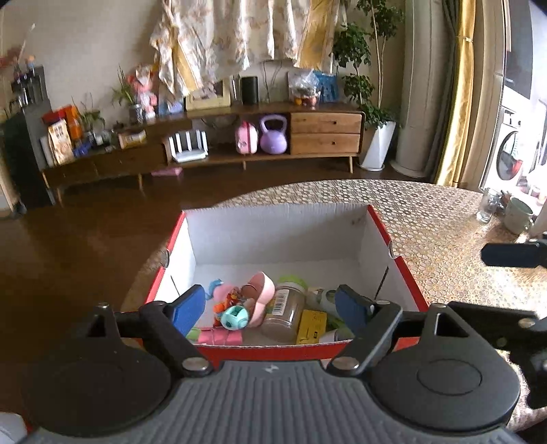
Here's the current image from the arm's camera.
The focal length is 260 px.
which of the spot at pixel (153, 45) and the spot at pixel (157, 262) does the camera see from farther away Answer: The spot at pixel (153, 45)
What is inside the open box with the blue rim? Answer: The open box's rim is red, not blue, and it holds a jar and some colourful items.
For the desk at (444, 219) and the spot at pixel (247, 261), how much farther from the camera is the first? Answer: 9.5 cm
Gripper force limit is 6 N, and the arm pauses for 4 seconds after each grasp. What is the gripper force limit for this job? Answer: 6 N
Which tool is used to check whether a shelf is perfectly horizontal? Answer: A spirit level
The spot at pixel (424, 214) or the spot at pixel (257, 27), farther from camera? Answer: The spot at pixel (257, 27)
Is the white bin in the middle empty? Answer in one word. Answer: No
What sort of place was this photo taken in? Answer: It was taken indoors, in a furnished room with plants and curtains.
